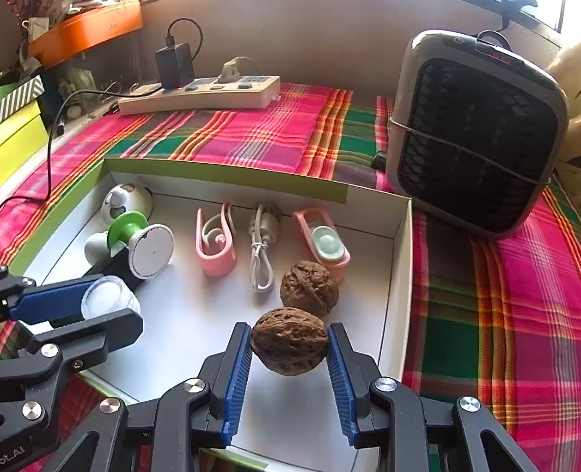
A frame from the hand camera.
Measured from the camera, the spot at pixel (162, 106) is 351 mm away.
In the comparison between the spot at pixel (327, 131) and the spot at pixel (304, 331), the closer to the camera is the spot at pixel (304, 331).
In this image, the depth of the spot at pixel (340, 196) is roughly 165 mm.
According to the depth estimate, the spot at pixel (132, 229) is 152 mm from the camera.
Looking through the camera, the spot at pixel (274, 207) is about 184 mm away.
